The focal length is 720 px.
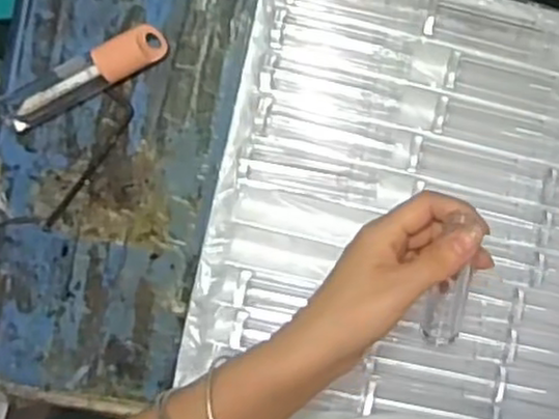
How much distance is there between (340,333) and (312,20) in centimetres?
20.4

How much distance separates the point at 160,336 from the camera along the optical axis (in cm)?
55.5

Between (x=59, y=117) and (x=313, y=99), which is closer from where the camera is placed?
(x=313, y=99)

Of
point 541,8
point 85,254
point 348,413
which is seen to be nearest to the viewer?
point 541,8

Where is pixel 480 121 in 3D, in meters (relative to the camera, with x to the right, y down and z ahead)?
(0.133, -0.058, 0.464)

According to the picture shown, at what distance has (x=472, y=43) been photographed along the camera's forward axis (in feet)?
1.506

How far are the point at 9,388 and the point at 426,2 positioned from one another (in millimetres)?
394

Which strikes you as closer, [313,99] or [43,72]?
[313,99]

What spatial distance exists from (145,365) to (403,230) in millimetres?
255

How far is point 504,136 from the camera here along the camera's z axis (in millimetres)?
462

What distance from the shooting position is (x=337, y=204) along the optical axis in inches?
18.95

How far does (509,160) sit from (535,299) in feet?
0.320

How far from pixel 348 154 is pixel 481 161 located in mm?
89

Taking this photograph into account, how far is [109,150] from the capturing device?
537 millimetres

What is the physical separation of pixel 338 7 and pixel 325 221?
139 millimetres

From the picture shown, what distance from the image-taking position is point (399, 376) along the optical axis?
0.504 meters

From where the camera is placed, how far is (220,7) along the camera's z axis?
1.691 feet

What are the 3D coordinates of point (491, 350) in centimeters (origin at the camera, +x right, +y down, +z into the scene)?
(14.5, 9.8, 48.1)

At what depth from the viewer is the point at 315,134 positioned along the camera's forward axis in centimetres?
47.6

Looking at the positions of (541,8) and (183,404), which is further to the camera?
(541,8)

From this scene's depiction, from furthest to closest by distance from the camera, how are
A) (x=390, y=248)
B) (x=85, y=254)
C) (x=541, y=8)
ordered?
(x=85, y=254) > (x=541, y=8) > (x=390, y=248)

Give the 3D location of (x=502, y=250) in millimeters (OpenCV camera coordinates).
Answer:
(150, 28, 469)

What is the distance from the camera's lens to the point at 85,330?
0.561 m
